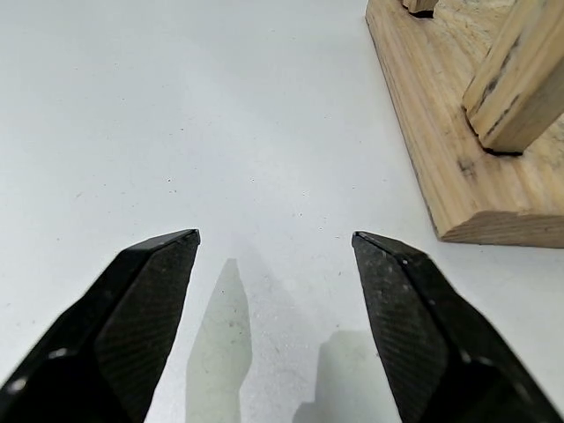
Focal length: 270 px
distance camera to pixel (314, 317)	111 mm
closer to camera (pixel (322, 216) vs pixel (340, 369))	pixel (340, 369)
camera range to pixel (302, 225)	133 mm
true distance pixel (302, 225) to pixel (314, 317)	45 mm
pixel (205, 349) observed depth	104 mm
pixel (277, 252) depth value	125 mm
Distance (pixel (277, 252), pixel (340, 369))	54 mm
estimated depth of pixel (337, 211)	137 mm
